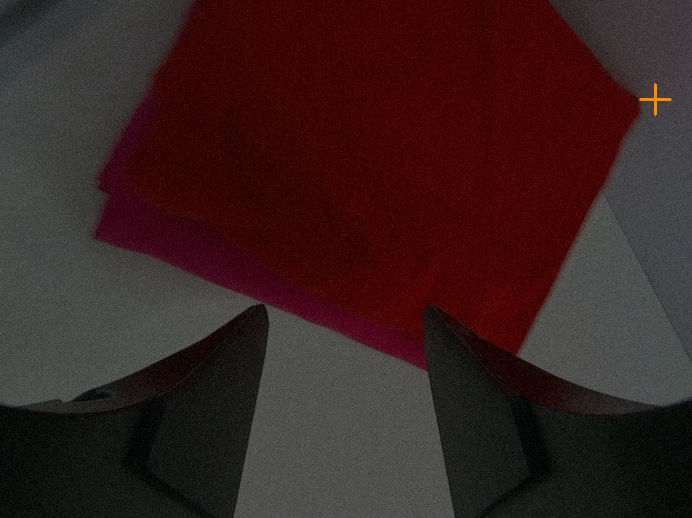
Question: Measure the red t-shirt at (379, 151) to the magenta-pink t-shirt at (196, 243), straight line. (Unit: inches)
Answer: 4.5 in

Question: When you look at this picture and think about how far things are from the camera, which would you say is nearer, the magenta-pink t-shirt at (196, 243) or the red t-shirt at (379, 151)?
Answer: the magenta-pink t-shirt

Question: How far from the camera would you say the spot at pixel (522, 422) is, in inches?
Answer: 2.5 in

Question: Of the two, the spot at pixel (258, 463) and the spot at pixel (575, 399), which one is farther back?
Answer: the spot at pixel (258, 463)

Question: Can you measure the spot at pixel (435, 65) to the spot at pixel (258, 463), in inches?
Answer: 9.9 in

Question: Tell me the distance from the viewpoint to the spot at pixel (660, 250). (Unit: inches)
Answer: 13.8 in

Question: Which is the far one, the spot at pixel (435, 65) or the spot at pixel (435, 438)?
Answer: the spot at pixel (435, 438)

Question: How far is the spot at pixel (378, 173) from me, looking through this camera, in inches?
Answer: 9.8 in

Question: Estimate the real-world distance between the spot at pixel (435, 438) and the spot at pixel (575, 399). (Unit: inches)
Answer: 9.8 in

